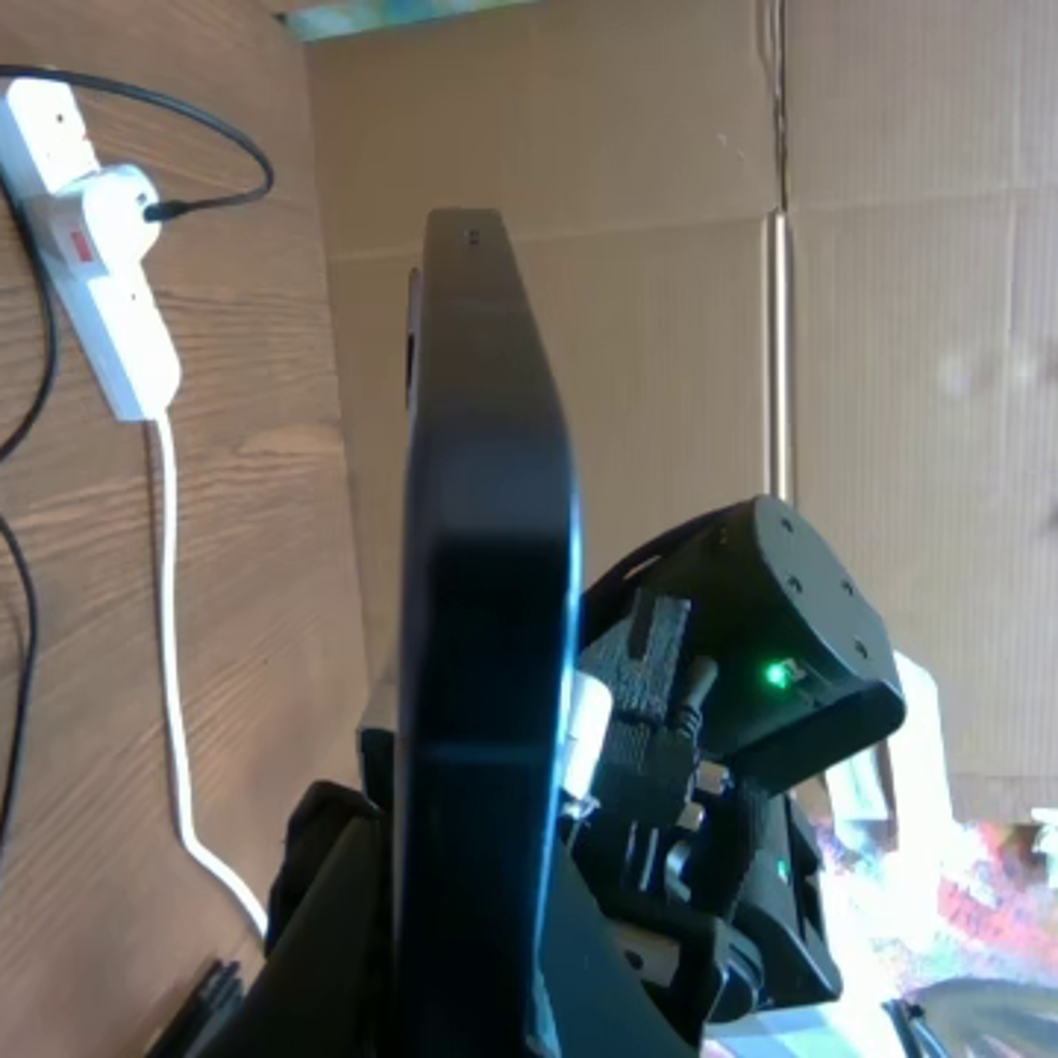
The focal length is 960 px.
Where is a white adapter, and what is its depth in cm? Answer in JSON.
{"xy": [86, 201], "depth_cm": 50.1}
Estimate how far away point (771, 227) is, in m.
0.868
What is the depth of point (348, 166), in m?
0.950
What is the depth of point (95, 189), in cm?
50.8
